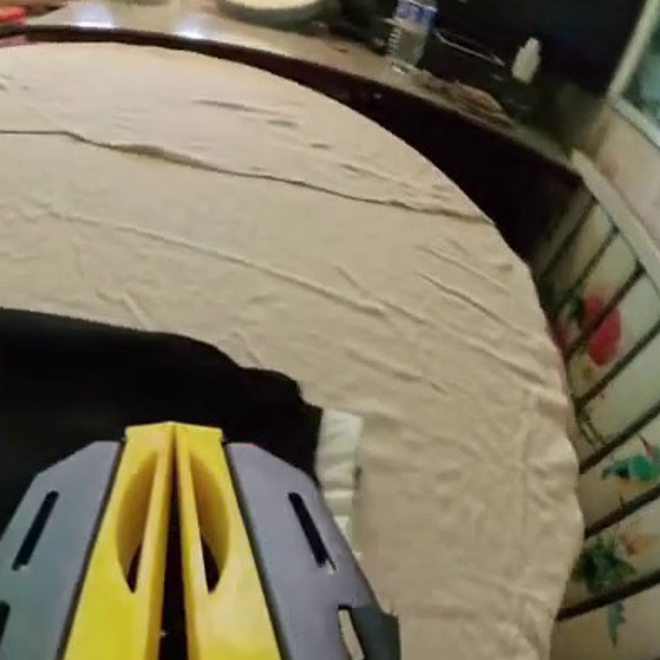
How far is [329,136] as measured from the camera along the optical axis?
0.701 metres

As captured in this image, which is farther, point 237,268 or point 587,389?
point 587,389

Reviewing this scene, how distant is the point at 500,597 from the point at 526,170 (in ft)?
3.185

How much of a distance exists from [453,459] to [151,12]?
3.878ft

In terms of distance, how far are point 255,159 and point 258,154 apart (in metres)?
0.015

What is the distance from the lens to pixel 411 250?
54.2 cm

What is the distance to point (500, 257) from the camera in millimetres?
620

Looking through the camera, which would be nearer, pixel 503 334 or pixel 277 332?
pixel 277 332

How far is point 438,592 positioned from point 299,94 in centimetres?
79.3

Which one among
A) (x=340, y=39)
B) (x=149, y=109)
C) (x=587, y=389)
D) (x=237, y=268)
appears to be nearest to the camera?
(x=237, y=268)

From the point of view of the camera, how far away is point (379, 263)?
50.1cm

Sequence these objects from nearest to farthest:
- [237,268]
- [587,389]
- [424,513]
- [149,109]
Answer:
1. [424,513]
2. [237,268]
3. [149,109]
4. [587,389]

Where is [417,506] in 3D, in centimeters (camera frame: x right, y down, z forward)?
(6.7, 11.9, 31.8)

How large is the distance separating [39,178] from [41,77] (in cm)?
35.5

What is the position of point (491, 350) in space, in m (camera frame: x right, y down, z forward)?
(0.162, 0.016, 0.472)

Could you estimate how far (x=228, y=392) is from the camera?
26.7 centimetres

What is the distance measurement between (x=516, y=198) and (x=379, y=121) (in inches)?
14.37

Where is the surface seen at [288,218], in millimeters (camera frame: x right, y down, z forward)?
(-39, -119, 504)

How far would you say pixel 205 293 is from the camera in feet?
1.259

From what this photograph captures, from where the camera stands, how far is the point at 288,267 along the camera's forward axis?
44.4 centimetres

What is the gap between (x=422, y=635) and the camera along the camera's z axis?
0.256 metres

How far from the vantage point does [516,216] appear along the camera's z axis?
3.709ft
